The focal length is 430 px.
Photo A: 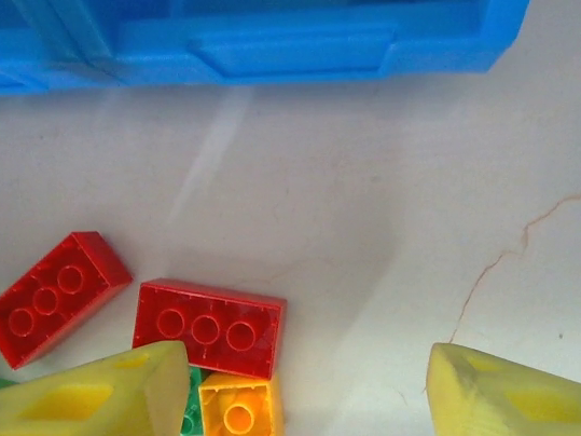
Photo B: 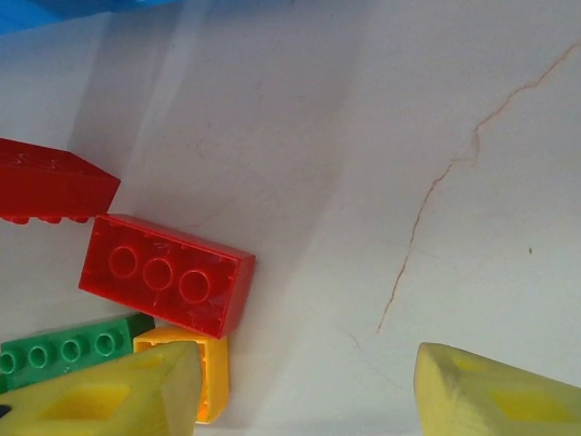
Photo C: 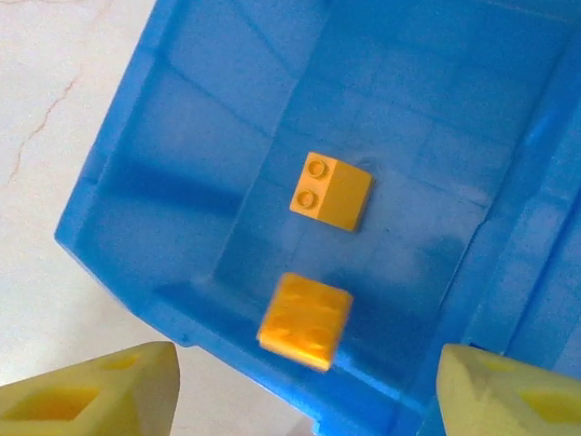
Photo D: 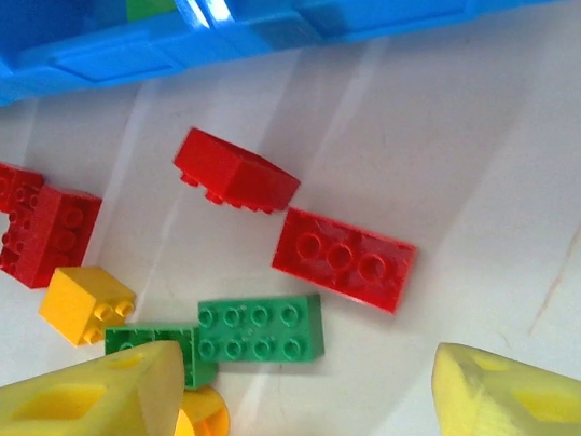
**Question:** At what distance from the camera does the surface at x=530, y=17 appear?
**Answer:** Looks like 19.1 cm.

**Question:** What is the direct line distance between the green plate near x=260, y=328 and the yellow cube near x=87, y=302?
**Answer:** That's roughly 10.6 cm.

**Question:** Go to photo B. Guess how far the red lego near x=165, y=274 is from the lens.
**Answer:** Roughly 16.8 cm from the viewpoint.

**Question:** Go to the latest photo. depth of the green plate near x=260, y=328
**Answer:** 21.3 cm.

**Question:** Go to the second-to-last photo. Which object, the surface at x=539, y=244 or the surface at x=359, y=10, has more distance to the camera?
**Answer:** I'd go with the surface at x=359, y=10.

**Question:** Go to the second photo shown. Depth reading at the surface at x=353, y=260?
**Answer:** Close to 16.9 cm.

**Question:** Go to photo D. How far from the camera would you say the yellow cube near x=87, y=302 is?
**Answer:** Its depth is about 24.6 cm.

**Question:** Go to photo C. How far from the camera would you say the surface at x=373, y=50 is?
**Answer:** About 23.8 cm.

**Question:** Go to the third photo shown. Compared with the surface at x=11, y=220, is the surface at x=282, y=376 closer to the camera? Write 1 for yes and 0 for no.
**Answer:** 1

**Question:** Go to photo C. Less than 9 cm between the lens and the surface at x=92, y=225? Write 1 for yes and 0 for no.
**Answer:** 0

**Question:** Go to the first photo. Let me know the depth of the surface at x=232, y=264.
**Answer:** The surface at x=232, y=264 sits about 20.5 cm away.

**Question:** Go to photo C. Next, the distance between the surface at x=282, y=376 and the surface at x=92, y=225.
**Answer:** About 10.1 cm.

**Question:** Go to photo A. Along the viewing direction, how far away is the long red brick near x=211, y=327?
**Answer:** Close to 18.8 cm.

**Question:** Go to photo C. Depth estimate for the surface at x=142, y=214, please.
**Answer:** About 18.1 cm.

